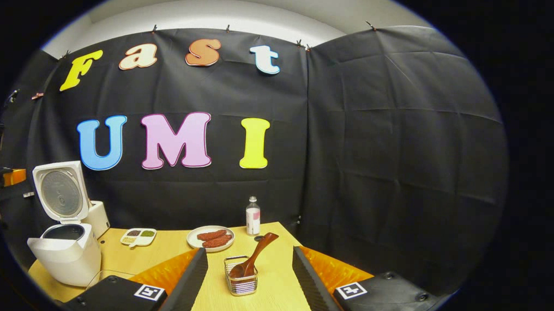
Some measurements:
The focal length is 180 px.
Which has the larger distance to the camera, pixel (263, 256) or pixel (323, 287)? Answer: Pixel (263, 256)
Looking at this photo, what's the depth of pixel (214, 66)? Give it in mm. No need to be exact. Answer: 912 millimeters
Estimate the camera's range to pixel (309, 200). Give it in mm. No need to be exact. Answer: 1176 millimeters
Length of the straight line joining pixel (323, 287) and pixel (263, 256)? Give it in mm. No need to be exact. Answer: 579 millimeters
